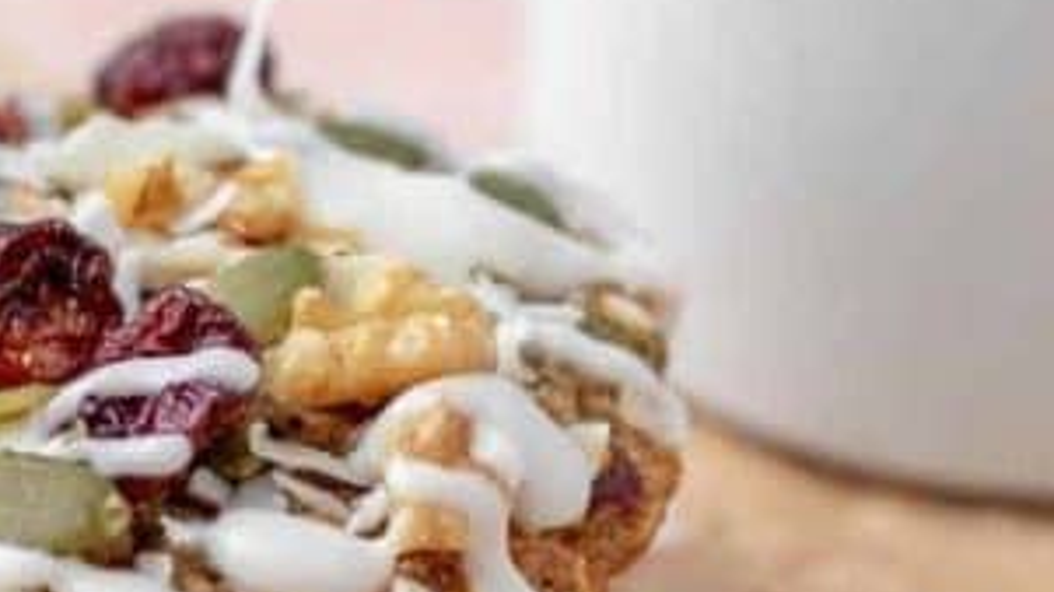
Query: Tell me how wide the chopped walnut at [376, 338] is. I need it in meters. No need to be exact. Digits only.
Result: 0.01
